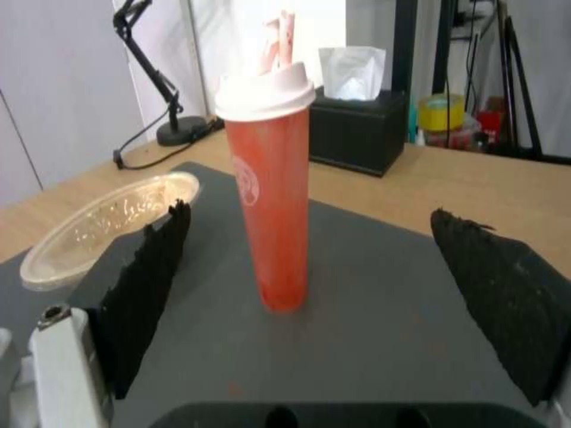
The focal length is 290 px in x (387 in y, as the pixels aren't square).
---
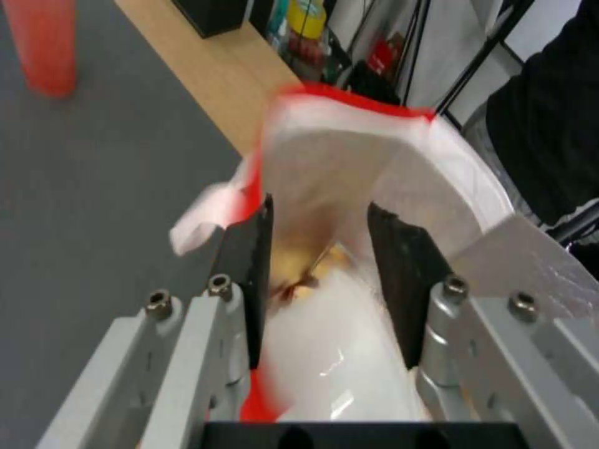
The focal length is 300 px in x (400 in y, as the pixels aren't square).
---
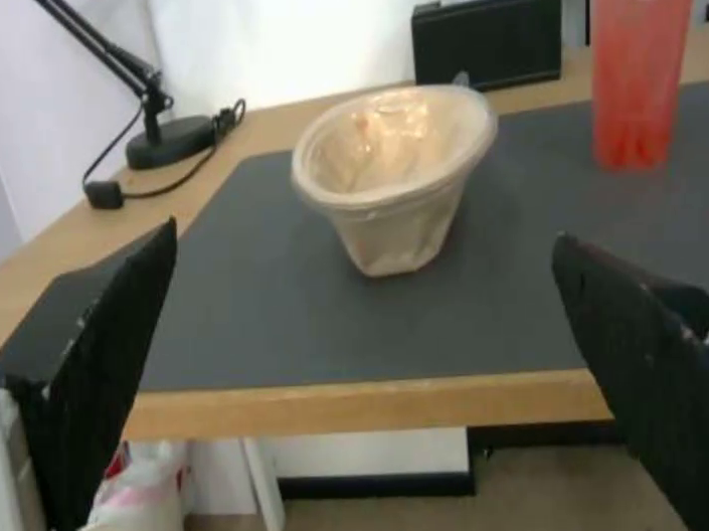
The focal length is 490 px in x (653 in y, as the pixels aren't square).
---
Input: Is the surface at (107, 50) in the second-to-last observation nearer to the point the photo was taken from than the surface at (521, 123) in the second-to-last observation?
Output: yes
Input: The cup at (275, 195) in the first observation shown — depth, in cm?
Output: 25.5cm or so.
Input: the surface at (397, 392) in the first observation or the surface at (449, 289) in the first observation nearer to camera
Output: Closer: the surface at (397, 392) in the first observation
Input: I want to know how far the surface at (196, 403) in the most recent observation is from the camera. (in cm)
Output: The depth is 29.9cm.
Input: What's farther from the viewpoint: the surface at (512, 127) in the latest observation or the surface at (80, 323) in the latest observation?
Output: The surface at (512, 127) in the latest observation is deeper.
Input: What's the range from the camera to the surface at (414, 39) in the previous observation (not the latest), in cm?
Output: 227.3cm.
